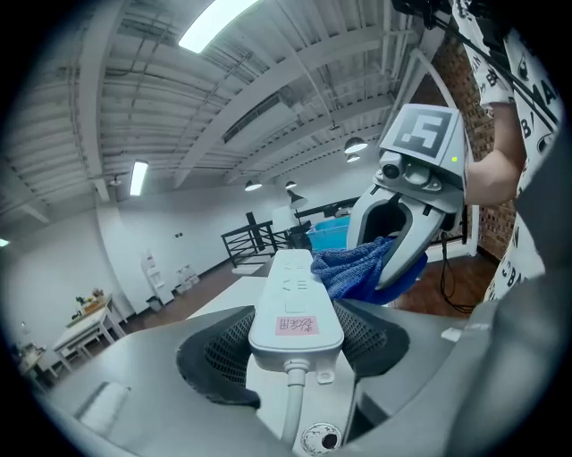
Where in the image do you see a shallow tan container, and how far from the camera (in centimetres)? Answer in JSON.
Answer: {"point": null, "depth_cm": null}
